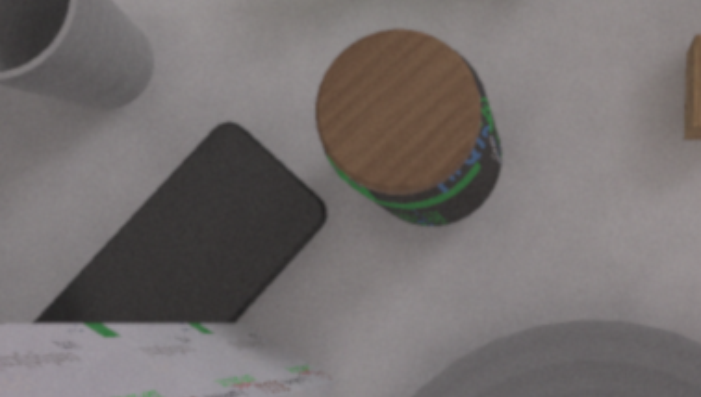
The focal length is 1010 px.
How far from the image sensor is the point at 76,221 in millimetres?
551

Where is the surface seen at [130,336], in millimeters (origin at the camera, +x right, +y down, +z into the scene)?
(-76, 48, 371)

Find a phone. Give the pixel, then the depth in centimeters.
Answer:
[199, 242], 52.8 centimeters

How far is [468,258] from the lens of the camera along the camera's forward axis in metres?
0.508

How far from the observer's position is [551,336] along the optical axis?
1.553 feet

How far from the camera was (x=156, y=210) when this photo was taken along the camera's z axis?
0.535m

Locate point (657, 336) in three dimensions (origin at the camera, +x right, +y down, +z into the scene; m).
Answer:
(0.145, 0.066, 0.462)

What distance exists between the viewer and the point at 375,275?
1.694 feet

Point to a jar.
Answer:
(410, 127)

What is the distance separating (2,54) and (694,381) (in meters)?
0.364

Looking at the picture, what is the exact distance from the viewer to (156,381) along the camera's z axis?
1.094ft

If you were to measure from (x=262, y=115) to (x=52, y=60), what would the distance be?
12.0 cm

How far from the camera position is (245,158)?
52.9 cm

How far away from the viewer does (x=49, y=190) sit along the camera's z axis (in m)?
0.556
